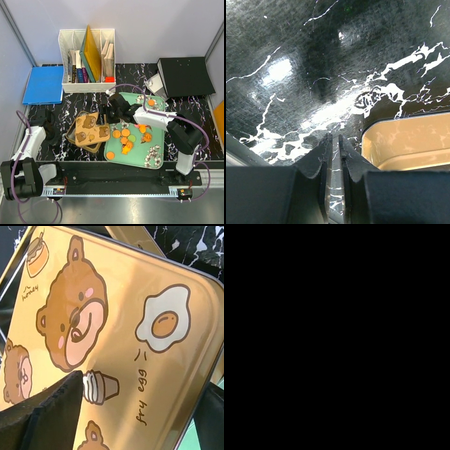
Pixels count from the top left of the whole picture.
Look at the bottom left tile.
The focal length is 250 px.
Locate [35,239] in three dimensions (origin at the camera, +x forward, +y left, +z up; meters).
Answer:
(0.205, 0.060, 0.077)

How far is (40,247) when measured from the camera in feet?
0.654

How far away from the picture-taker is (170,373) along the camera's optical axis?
11.0 centimetres

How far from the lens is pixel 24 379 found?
0.708 feet

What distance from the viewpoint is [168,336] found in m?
0.111

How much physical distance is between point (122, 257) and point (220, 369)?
0.106m

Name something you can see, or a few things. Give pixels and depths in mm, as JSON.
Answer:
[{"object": "bear-printed lid", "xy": [122, 319], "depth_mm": 134}]

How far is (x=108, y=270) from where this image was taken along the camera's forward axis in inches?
5.63

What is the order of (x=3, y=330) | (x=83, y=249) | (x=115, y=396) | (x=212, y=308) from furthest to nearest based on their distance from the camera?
1. (x=3, y=330)
2. (x=83, y=249)
3. (x=115, y=396)
4. (x=212, y=308)

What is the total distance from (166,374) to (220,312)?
36mm

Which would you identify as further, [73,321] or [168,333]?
[73,321]

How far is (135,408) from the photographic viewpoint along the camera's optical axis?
0.125m

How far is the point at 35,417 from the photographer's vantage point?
8.8 cm

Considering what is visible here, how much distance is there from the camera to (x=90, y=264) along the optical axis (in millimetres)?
156

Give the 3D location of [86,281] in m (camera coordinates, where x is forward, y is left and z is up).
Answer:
(0.158, 0.015, 0.035)

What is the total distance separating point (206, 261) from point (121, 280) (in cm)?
8.4

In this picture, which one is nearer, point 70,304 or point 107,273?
point 107,273

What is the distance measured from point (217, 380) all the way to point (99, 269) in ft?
0.376
